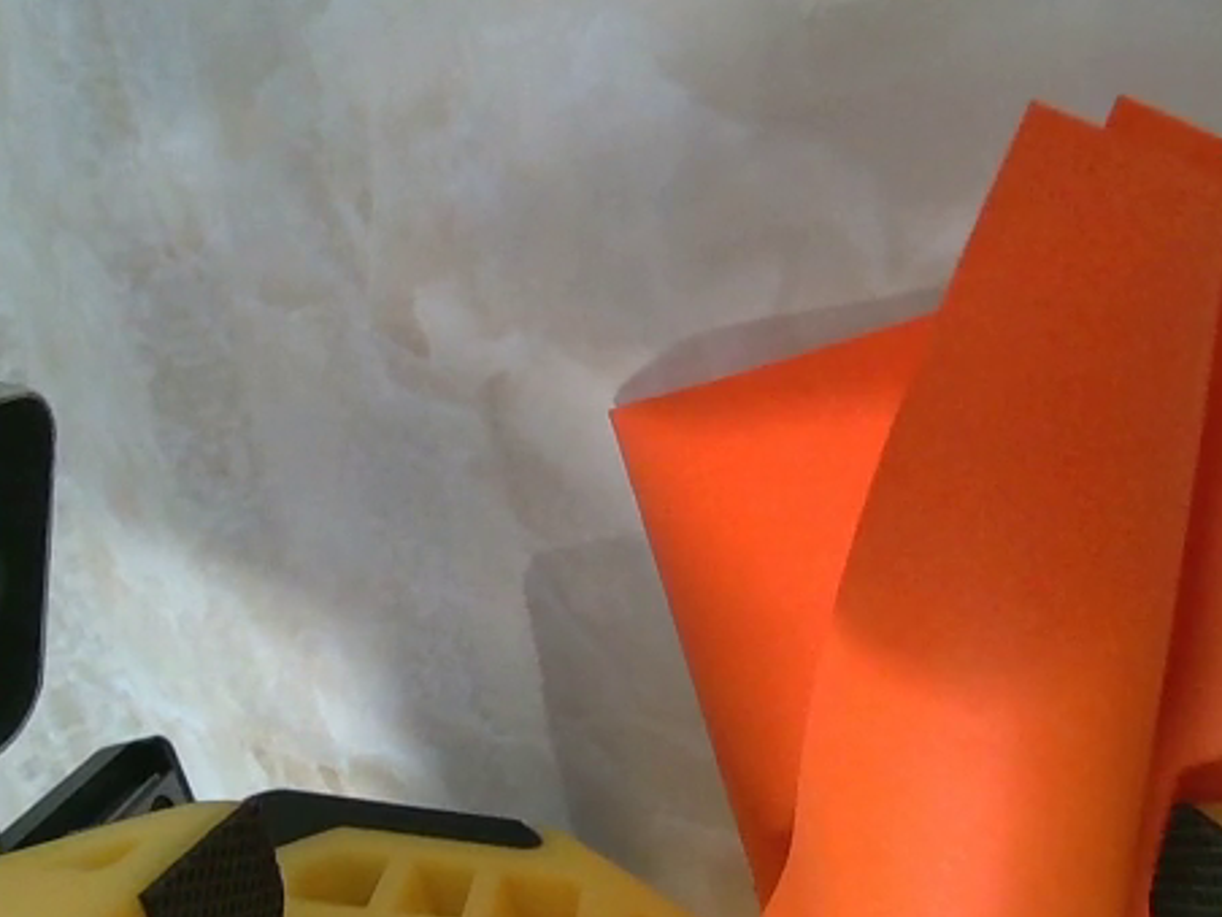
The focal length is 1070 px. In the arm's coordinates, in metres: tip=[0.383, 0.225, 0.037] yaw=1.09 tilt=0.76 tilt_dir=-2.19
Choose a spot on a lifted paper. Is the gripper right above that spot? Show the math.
Lifted paper: at (1042, 604)
Going straight down, the gripper lands at: (894, 725)
Offset right in the image ≈ 0.023 m
Offset up in the image ≈ 0.030 m
Image right, in the arm's axes = (cos(yaw), sin(yaw)) = (cos(1.09), sin(1.09)) = (0.462, 0.887)
Image up, in the arm's axes = (-sin(yaw), cos(yaw)) = (-0.887, 0.462)
Move = offset right × image right + offset up × image up = 0.023 × (0.462, 0.887) + 0.030 × (-0.887, 0.462) = (-0.016, 0.034) m
Goal = tip + move = (0.383, 0.225) + (-0.016, 0.034) = (0.367, 0.259) m
Distance to move = √((-0.016)² + 0.034²) = 0.038 m
Lined up (within 0.02 m)? 0.038 ≥ 0.02, so no
